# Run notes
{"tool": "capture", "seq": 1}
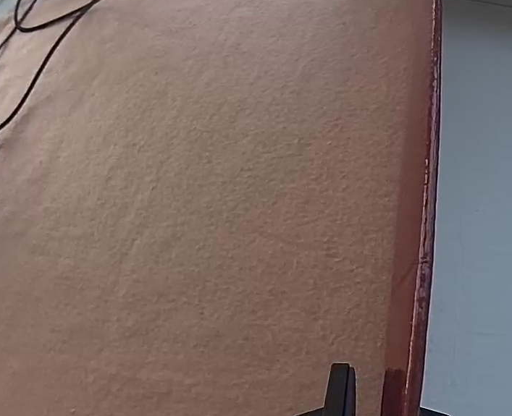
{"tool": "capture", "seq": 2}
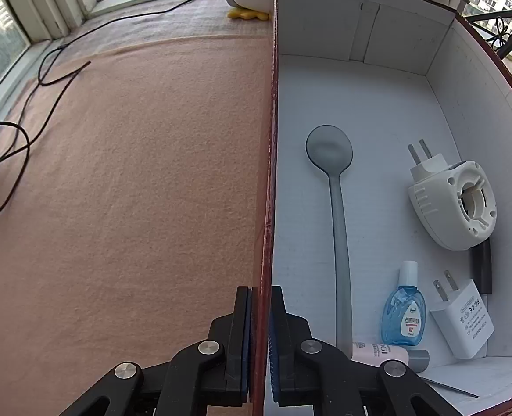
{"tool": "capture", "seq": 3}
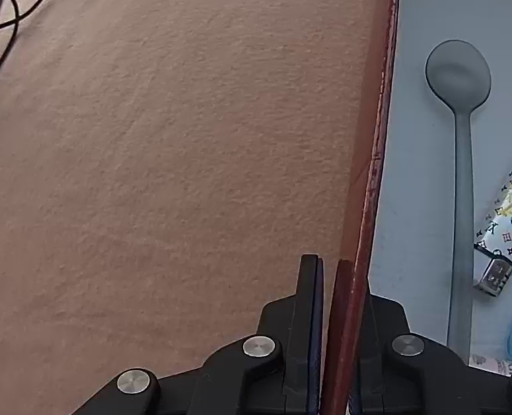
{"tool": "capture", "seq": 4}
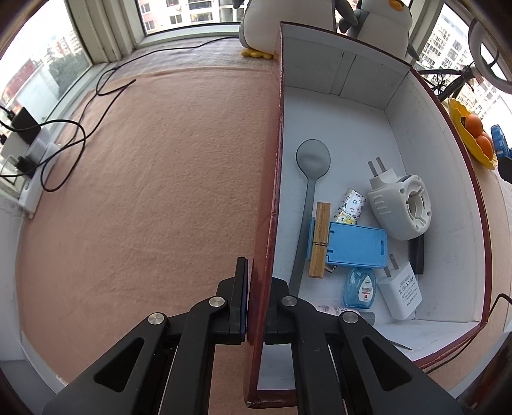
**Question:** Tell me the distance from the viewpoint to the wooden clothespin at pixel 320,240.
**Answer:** 0.144 m

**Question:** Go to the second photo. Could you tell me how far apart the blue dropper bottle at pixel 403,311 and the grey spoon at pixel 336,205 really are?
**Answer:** 0.087 m

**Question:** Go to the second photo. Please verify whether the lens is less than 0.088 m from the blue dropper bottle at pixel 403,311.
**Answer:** nope

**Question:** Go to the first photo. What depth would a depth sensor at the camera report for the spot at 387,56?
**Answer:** 0.237 m

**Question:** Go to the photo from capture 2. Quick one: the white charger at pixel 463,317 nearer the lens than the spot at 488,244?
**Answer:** yep

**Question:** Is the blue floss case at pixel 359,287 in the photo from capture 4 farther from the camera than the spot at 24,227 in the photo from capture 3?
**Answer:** nope

